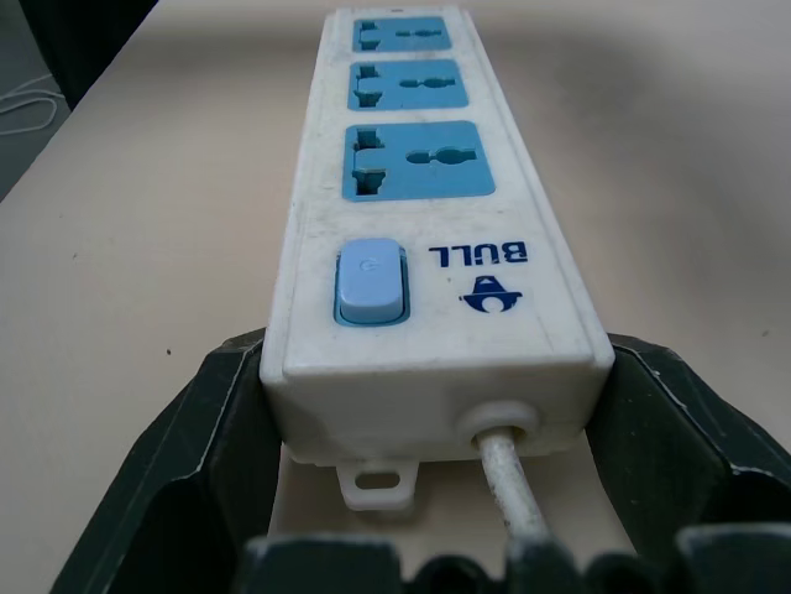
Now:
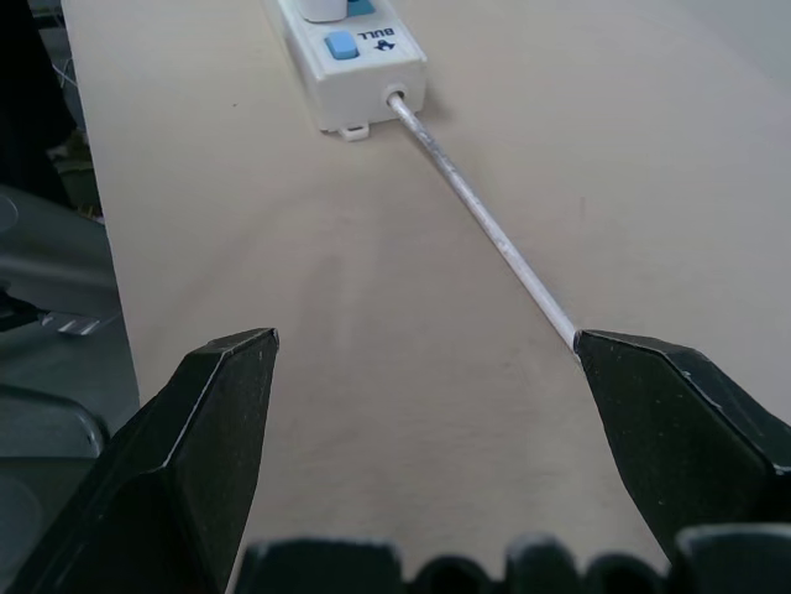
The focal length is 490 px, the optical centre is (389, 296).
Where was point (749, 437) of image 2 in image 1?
on the gripper
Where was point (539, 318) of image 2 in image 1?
out of view
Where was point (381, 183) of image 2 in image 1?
out of view
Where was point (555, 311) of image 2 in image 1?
out of view
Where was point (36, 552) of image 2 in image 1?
on the gripper
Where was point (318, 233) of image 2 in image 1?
out of view
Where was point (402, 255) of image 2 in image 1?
out of view
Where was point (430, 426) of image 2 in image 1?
out of view
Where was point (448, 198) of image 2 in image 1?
out of view
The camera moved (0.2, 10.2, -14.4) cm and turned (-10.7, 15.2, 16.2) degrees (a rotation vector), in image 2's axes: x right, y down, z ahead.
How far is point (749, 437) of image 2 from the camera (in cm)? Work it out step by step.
Same point in image 1: it moves with the camera, so can't triangulate
Estimated depth ~ 6.0 cm
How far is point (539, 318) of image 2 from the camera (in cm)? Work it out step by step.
Same point in image 1: out of view, so can't triangulate
Estimated depth ~ 20.5 cm
